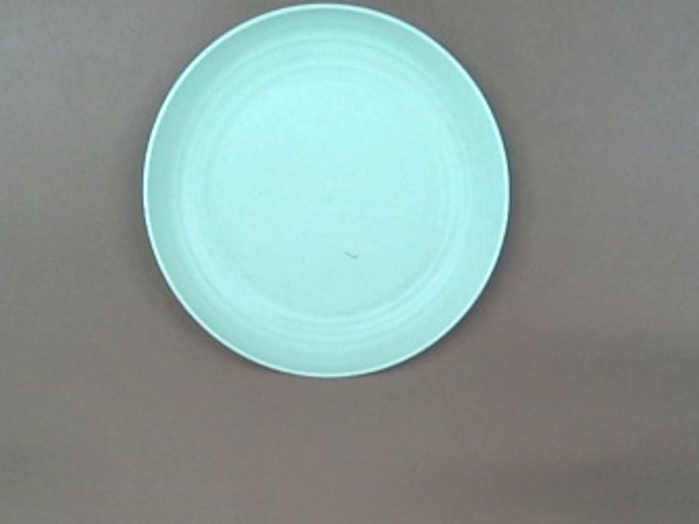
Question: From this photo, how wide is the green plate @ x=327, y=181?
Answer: About 226 millimeters, judging by the image.

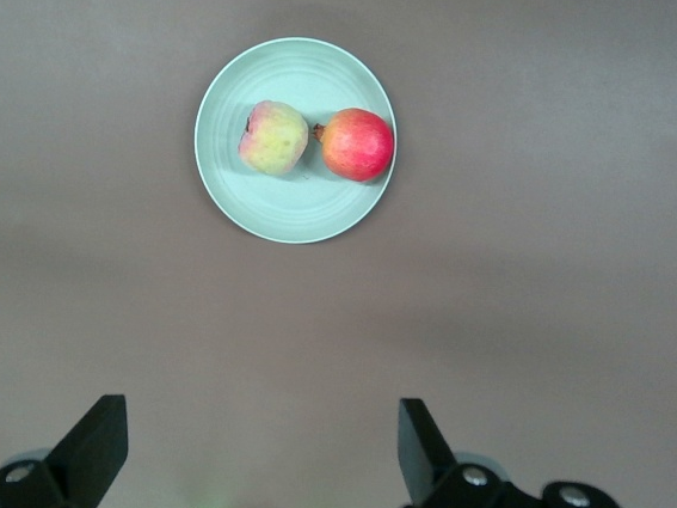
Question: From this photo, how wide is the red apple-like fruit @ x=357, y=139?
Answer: About 77 millimeters, judging by the image.

